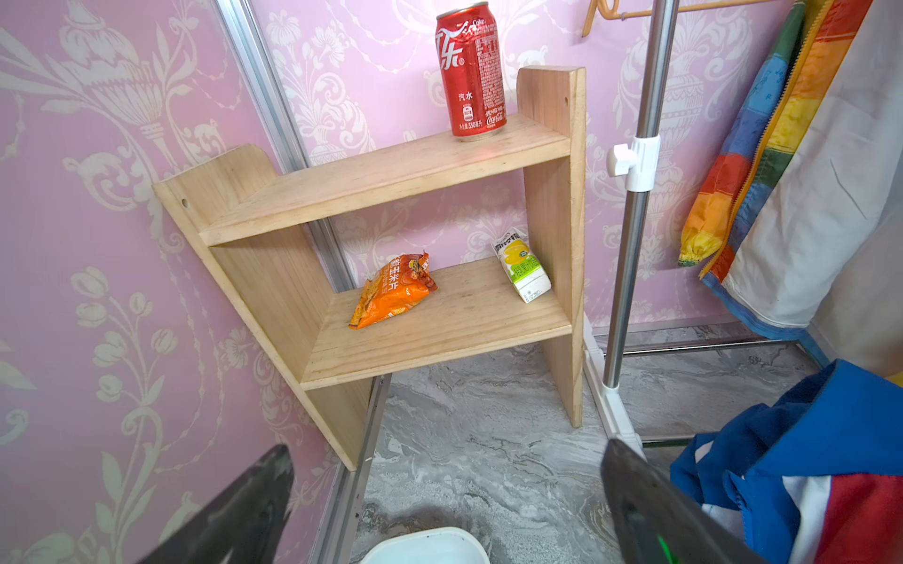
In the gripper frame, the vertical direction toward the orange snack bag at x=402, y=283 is down.
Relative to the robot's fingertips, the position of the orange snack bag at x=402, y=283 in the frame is higher.
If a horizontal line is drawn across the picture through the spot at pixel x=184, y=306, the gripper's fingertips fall below it.
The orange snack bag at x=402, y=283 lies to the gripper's left.
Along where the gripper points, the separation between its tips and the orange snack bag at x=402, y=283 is 0.353 m.
